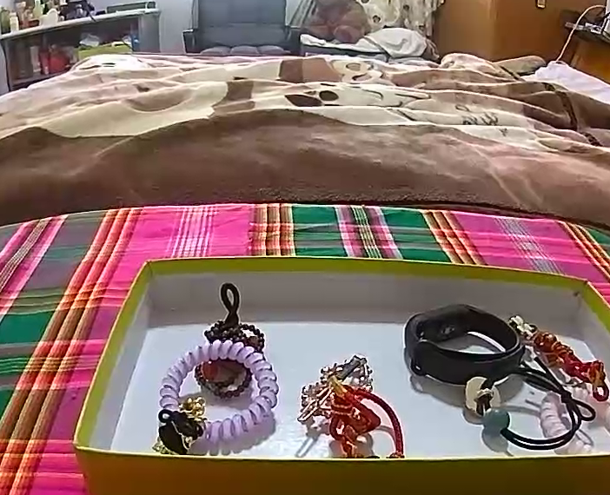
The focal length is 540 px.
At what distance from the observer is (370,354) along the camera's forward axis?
0.922 feet

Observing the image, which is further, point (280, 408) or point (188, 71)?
point (188, 71)

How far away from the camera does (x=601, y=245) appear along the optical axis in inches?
18.01

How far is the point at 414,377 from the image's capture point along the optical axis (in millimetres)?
266

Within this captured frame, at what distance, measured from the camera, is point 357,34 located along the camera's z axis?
264.3 centimetres

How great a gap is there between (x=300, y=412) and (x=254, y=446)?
1.14 inches

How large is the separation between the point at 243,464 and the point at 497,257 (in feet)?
0.98

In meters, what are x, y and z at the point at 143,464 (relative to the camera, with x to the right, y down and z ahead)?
(-0.058, 0.076, 0.173)

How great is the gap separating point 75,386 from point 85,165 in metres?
0.56

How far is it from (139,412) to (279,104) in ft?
2.87

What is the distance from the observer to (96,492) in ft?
0.60

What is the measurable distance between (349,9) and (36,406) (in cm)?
275.7

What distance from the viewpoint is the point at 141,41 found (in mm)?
2444

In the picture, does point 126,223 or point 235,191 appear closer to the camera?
point 126,223

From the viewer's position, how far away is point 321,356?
278 millimetres

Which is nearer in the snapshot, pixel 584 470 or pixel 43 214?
pixel 584 470

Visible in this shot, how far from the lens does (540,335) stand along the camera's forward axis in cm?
29.4

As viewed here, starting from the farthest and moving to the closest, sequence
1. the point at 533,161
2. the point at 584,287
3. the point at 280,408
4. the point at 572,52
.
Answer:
1. the point at 572,52
2. the point at 533,161
3. the point at 584,287
4. the point at 280,408

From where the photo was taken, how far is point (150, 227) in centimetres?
42.0

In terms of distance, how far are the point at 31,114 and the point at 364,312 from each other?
866 millimetres

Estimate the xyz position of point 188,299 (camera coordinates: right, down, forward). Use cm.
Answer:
(-6.9, 3.0, 31.2)

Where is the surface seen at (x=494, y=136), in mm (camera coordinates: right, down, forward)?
(384, -247, 1049)

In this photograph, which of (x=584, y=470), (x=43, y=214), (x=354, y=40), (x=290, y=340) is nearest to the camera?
(x=584, y=470)
